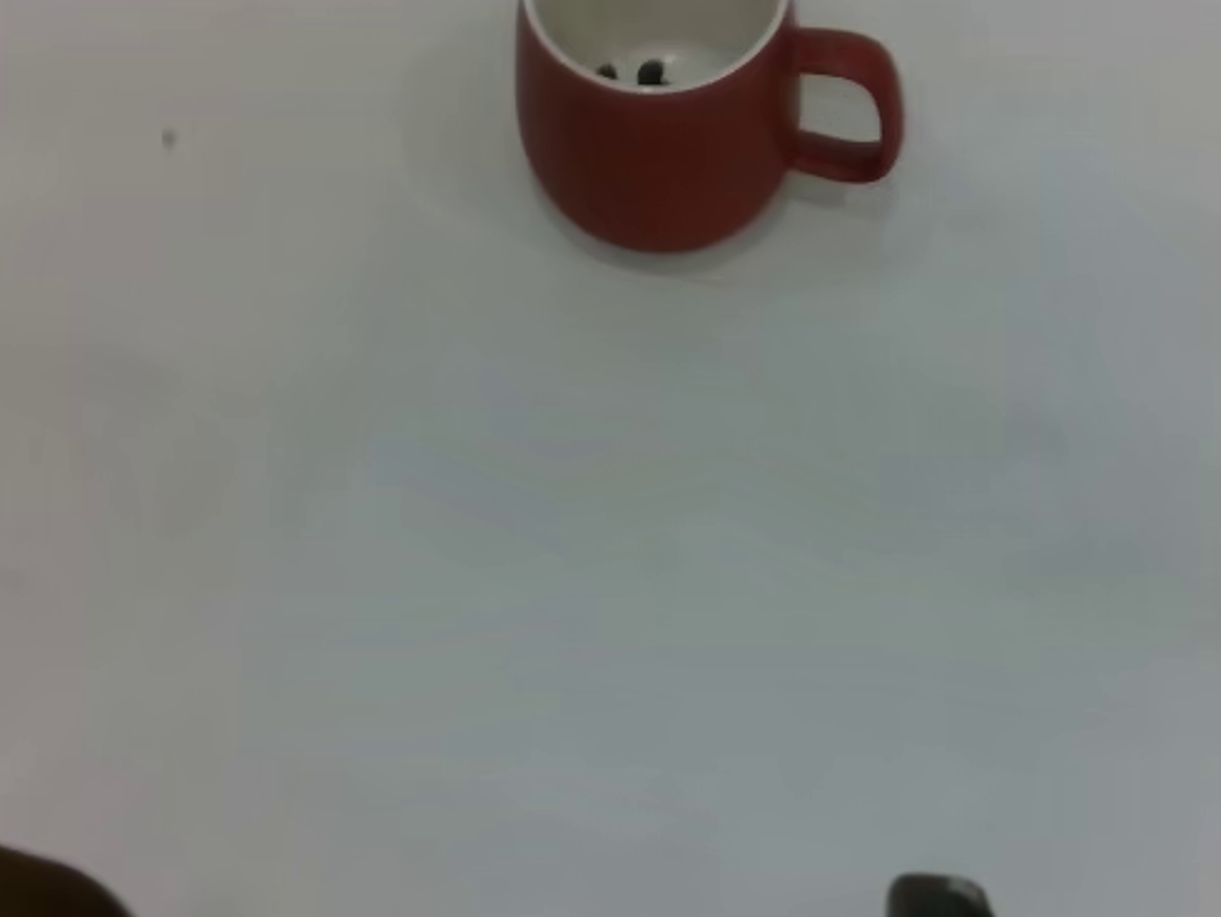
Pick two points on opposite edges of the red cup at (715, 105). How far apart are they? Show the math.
True size ~ 12.3 cm
Endpoints: (517, 105), (903, 105)
Size in pixels = 903 - 517 = 386 px
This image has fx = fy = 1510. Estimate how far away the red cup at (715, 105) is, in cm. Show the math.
Distance = focal length * true size / size in pixels = 1510 * 12.3 / 386 = 48.1 cm
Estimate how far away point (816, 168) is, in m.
0.516
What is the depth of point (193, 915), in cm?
44.0
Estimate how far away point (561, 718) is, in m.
0.462
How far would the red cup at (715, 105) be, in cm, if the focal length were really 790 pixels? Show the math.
Distance = focal length * true size / size in pixels = 790 * 12.3 / 386 = 25.2 cm
